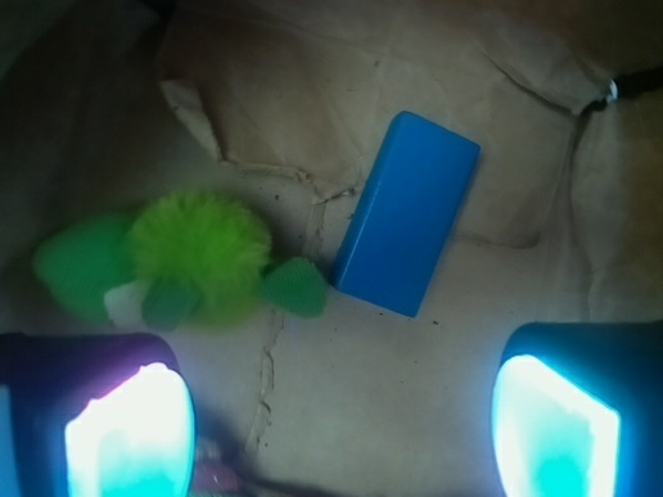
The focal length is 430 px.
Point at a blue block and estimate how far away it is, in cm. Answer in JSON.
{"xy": [406, 213], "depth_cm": 13.6}
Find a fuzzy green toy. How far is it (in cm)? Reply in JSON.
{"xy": [199, 258], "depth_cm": 11.0}
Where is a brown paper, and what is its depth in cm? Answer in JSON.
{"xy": [451, 27], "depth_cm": 15.1}
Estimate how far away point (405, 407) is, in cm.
14.6
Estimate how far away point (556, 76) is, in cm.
14.2
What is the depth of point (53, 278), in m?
0.107
